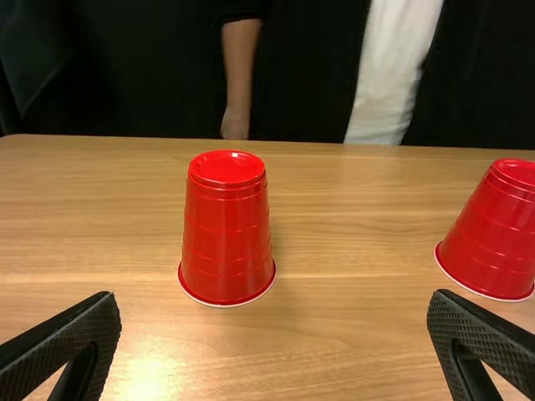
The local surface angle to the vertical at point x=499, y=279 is 10 degrees.
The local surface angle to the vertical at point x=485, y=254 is 10 degrees.
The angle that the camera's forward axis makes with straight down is 59 degrees.
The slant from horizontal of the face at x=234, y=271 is 80 degrees.
